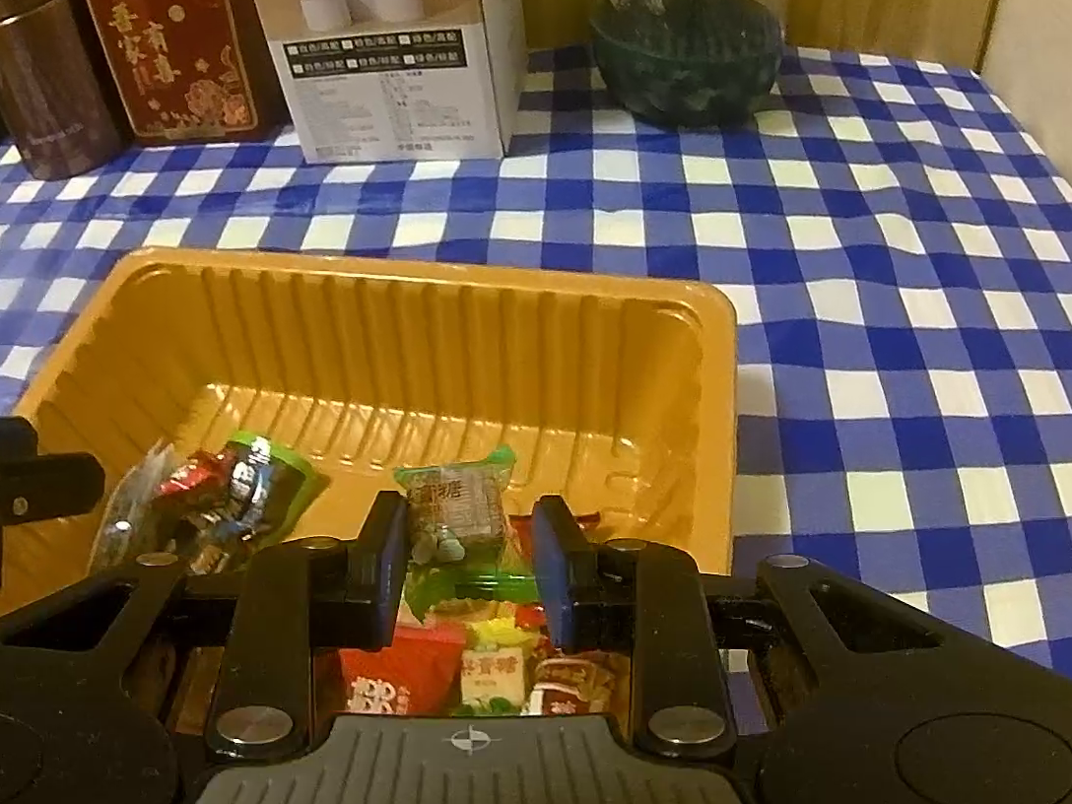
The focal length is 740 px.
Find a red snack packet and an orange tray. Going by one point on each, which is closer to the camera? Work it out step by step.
Red snack packet: pixel (408, 679), depth ≈ 21.6 cm
Orange tray: pixel (374, 368), depth ≈ 31.6 cm
Compare the depths: 21.6 < 31.6
Answer: red snack packet
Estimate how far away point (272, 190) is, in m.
0.453
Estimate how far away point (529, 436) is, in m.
0.306
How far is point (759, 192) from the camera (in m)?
0.401
